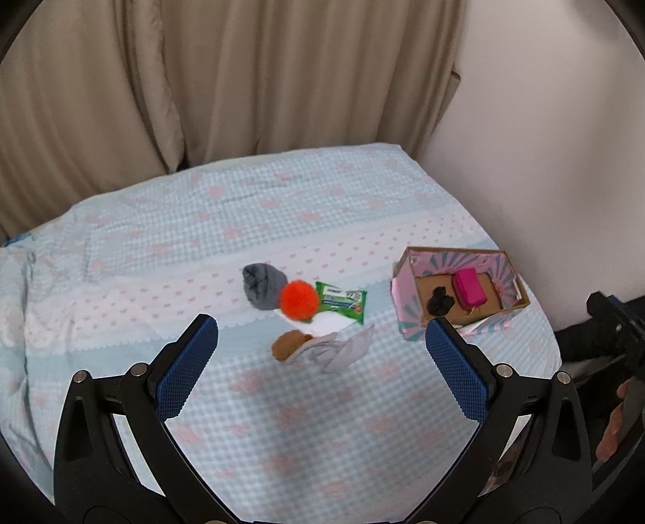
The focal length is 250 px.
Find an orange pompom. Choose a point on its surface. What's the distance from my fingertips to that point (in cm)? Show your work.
Where the fingertips would meet: pixel (321, 315), depth ≈ 13.1 cm
Orange pompom: pixel (298, 299), depth ≈ 46.0 cm
Ahead = object depth − fingertip depth = 46.0 − 13.1 = 32.9 cm
Right of the fingertips ≈ -4.4 cm
Down from the fingertips ≈ 5.7 cm
Straight-line distance = √(ahead² + right² + down²) = √(32.9² + (-4.4)² + 5.7²) = 33.7 cm
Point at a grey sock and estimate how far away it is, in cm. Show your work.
Location: (265, 282)
Opposite edges: (254, 306), (269, 264)
Size in pixels = √((269 − 254)² + (306 − 264)²) = 45 px
Physical size ≈ 8.9 cm
Depth = focal length × physical size ÷ size in pixels = 250 × 8.9 ÷ 45 = 49.4 cm
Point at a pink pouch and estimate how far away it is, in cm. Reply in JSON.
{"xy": [469, 292], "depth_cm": 53.4}
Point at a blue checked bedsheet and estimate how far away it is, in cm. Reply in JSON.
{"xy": [388, 437], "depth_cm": 34.9}
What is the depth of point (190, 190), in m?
0.687
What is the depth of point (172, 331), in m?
0.430
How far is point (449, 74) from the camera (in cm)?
73.9
